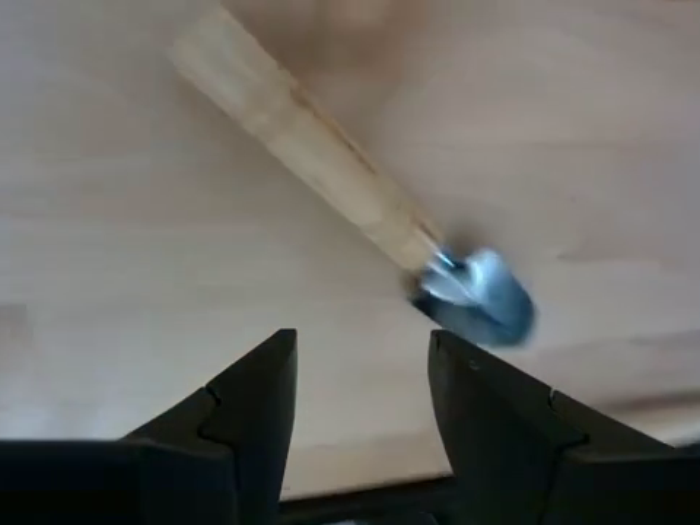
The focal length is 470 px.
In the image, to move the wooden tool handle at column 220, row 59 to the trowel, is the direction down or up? down
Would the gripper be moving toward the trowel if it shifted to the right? yes
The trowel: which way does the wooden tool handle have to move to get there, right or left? right
